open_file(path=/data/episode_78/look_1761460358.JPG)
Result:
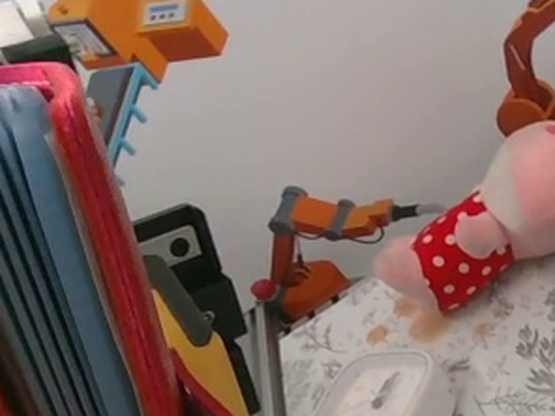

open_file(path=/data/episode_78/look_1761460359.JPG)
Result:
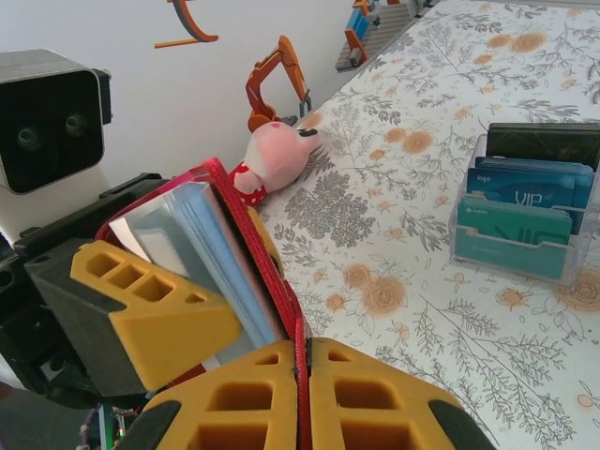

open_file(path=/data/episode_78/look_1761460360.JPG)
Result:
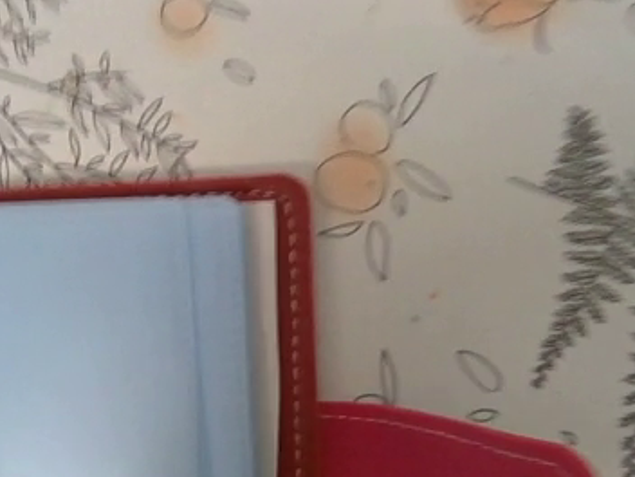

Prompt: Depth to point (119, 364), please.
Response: Relative to the camera, point (119, 364) sits at a depth of 12.5 centimeters.

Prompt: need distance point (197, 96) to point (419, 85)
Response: distance from point (197, 96) to point (419, 85) is roughly 4.0 centimeters

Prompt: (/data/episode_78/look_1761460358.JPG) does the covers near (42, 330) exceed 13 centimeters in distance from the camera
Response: No

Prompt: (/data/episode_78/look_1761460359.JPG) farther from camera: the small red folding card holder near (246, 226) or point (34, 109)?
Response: Looking at the small red folding card holder near (246, 226) and point (34, 109), the one further back is point (34, 109).

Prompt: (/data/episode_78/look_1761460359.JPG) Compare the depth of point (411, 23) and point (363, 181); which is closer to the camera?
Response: Weighing point (411, 23) against point (363, 181) for camera distance, the nearer is point (363, 181).

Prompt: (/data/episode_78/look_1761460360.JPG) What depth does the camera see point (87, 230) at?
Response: Relative to the camera, point (87, 230) sits at a depth of 12.7 centimeters.

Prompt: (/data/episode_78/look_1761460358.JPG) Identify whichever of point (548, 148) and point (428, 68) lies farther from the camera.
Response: In terms of distance to the camera, between point (548, 148) and point (428, 68) the larger belongs to point (428, 68).

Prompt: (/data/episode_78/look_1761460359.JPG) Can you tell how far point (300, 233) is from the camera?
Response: Point (300, 233) appears at a camera distance of 50.8 centimeters.

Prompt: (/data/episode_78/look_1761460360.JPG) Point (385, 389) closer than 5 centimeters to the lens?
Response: No

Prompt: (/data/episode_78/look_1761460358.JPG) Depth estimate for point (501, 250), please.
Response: Point (501, 250) sits 53.4 centimeters from the camera.

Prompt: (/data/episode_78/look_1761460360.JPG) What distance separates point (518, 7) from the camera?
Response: The camera is separated from point (518, 7) by 13.0 centimeters.

